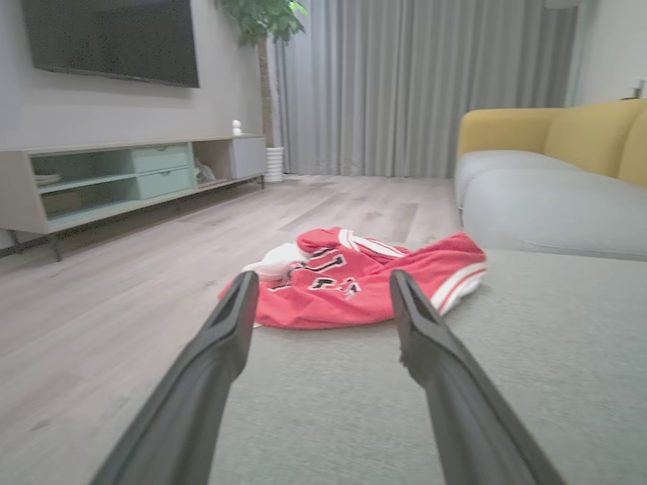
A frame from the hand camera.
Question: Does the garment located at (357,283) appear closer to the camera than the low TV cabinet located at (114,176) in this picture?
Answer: yep

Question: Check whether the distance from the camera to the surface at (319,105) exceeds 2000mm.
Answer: yep

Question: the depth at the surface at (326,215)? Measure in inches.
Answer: 88.3in

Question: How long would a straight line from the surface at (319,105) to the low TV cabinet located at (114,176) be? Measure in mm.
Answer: 2638mm

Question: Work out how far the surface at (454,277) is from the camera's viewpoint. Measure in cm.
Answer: 33.8cm

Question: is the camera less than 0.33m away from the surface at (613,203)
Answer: nope

